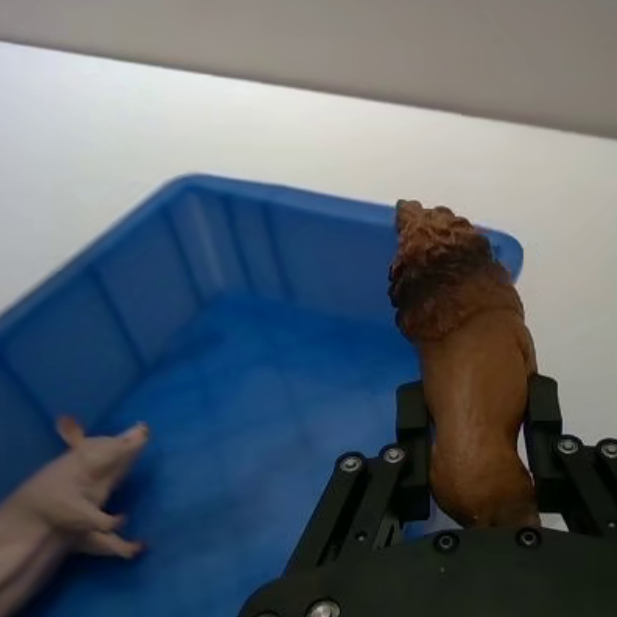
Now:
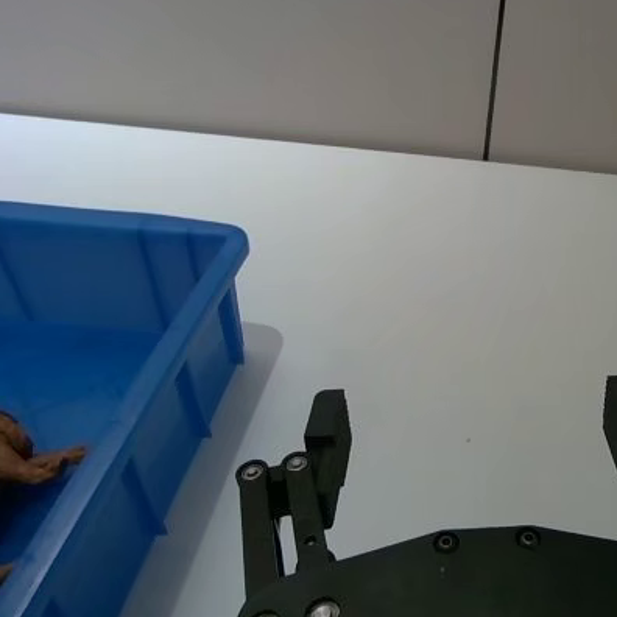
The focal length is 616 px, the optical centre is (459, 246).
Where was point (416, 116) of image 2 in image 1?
out of view
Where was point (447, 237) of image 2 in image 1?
out of view
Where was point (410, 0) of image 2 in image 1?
out of view
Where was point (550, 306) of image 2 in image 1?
out of view
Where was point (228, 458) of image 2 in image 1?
hidden
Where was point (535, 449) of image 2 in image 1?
out of view
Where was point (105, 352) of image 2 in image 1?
[358, 346]
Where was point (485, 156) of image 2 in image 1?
out of view
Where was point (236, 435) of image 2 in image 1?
hidden
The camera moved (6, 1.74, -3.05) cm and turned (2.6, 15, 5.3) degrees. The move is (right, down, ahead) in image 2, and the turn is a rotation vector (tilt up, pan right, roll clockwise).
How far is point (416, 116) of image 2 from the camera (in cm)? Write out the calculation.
In image 1: out of view, so can't triangulate
Estimated depth ≈ 52.1 cm
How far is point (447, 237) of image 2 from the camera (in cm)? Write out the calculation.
In image 1: out of view, so can't triangulate
Estimated depth ≈ 42.9 cm
